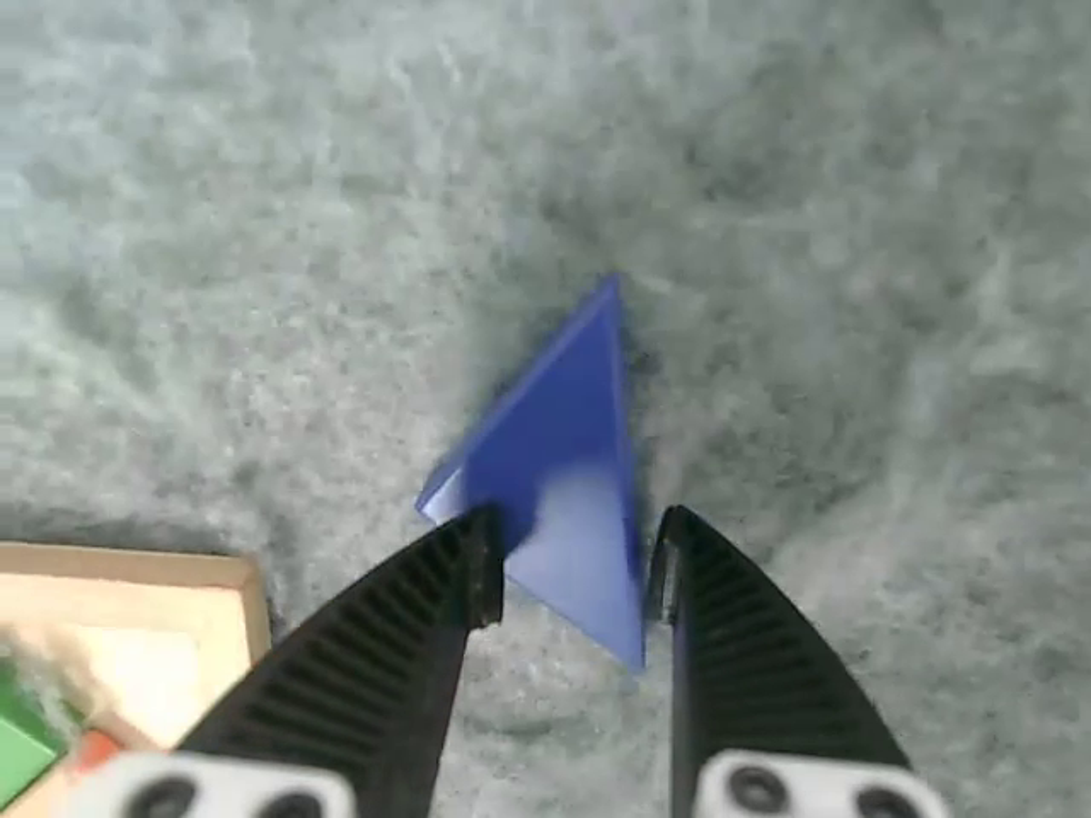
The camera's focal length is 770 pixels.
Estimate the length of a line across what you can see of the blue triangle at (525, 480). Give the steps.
True span ≈ 3.4 cm
Edges: (425, 488), (633, 473)
Span in pixels = √((633 − 425)² + (488 − 473)²) = 209 px
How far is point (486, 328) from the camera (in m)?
0.117
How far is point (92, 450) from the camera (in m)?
0.126
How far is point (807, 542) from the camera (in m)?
0.127
